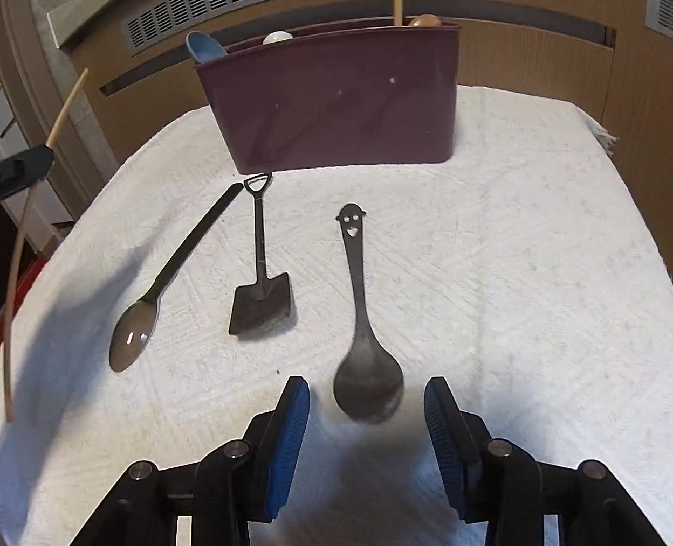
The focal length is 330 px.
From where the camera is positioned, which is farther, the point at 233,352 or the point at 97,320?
the point at 97,320

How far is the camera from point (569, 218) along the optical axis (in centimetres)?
17.0

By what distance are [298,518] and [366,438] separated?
4.2cm

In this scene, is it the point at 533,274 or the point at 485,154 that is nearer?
the point at 533,274

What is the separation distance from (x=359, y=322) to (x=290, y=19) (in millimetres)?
433

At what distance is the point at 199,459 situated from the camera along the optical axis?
11.8cm

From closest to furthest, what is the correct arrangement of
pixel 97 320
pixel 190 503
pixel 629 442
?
pixel 190 503 → pixel 629 442 → pixel 97 320

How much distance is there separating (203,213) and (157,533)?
22.5cm

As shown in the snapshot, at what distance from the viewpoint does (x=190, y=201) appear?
10.14 inches

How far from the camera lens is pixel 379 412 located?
12.0 centimetres

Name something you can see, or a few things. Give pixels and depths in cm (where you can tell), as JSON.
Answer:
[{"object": "black-handled spoon", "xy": [173, 273], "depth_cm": 19.7}, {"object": "dark smiley-face spoon", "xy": [362, 333], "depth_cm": 14.6}, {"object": "wooden utensil", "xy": [16, 257]}, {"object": "maroon holder", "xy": [335, 96], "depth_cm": 20.2}, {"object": "white towel", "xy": [529, 284], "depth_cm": 14.5}, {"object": "shovel-shaped spoon", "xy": [260, 279], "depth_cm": 17.9}]

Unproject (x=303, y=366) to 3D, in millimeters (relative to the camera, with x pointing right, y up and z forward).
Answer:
(-15, -40, 140)

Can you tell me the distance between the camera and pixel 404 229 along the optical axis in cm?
18.6

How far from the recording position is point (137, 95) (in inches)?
19.49

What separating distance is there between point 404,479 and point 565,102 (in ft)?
1.432

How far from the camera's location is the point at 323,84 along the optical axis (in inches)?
7.71

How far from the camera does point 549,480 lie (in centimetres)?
5.7

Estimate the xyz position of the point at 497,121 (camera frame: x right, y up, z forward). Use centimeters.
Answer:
(15.0, 15.0, 26.9)
